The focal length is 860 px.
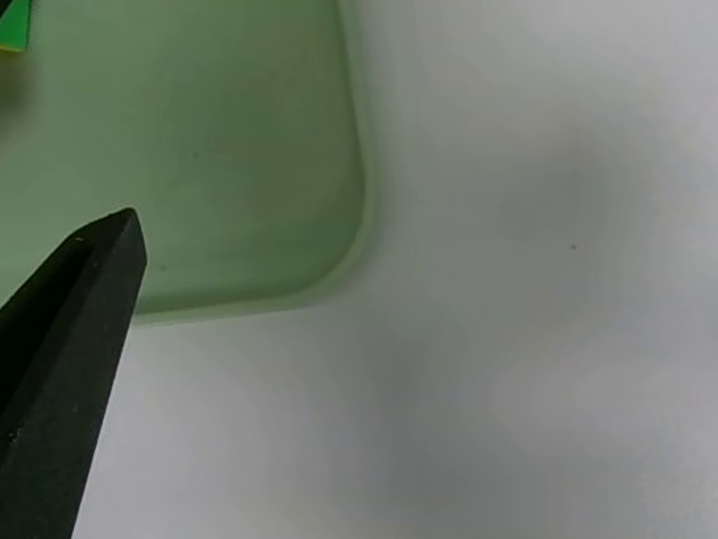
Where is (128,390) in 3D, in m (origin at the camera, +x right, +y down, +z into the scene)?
(-0.076, 0.040, 0.288)

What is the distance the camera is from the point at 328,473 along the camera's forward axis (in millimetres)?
267

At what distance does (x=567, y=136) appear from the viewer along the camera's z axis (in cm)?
24.0

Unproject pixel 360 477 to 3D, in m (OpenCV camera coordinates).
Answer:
(0.001, 0.064, 0.264)

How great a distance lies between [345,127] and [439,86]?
31 millimetres

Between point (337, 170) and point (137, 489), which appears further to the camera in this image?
point (137, 489)

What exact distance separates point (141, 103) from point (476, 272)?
0.121 meters

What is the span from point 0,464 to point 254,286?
0.623ft

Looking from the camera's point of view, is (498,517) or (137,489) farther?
(137,489)

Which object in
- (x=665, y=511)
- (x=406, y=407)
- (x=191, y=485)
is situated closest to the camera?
(x=665, y=511)

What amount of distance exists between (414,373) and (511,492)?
4.5cm

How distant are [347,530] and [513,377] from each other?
0.072 meters

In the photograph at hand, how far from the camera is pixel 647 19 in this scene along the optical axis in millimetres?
233

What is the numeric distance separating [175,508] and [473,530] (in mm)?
99

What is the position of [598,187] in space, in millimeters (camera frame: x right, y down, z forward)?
(67, -23, 238)

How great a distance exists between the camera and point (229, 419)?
10.89 inches

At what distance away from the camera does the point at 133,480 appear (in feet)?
0.947

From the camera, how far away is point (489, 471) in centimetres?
25.1

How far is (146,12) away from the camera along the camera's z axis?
0.912ft

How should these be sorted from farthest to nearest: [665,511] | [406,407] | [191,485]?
1. [191,485]
2. [406,407]
3. [665,511]

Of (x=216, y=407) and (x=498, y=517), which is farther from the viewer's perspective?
(x=216, y=407)

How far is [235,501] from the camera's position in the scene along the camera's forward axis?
277 millimetres

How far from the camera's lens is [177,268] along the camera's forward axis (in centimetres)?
27.9
